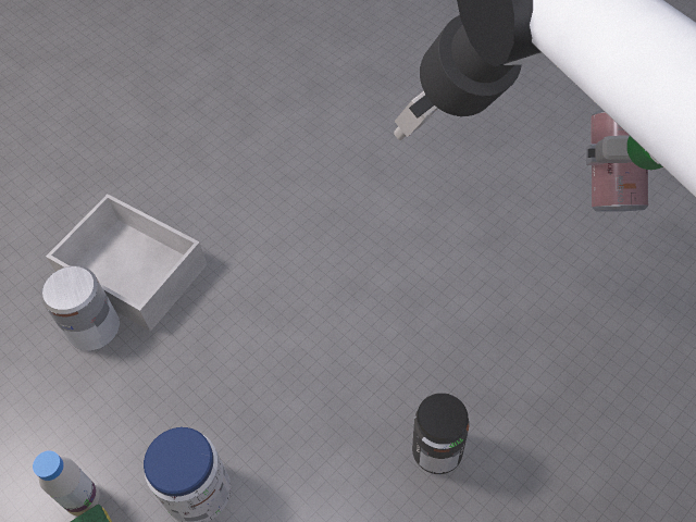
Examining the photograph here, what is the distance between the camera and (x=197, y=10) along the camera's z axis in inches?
58.95

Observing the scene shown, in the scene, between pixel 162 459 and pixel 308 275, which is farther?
pixel 308 275

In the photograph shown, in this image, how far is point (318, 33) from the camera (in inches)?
56.97

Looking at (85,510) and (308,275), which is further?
(308,275)

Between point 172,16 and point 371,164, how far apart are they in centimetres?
53.0

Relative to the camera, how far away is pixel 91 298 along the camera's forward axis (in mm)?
1018

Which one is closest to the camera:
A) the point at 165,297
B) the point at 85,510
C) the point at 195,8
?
the point at 85,510

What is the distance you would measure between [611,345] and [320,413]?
40.4 centimetres

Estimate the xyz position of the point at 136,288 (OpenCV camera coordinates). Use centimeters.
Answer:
(-30.8, 4.0, 114.8)

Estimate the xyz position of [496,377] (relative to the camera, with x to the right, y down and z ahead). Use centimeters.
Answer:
(19.7, 15.5, 104.9)

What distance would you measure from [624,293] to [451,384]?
0.942 feet

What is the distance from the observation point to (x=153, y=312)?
3.595 feet

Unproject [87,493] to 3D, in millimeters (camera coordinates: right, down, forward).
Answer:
(-311, 278, 943)

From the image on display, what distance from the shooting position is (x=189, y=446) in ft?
2.917

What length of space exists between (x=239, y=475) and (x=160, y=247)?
14.98 inches

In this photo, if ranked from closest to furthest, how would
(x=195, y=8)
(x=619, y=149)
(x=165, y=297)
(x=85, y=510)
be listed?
(x=619, y=149) → (x=85, y=510) → (x=165, y=297) → (x=195, y=8)

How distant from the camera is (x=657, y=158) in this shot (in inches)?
18.84

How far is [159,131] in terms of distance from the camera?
4.349 feet

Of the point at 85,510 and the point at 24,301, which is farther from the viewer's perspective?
the point at 24,301

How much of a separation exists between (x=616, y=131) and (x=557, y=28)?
1.413 ft

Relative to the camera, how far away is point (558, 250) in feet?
3.800

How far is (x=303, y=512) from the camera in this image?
960 mm

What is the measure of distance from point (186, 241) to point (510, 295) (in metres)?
0.469
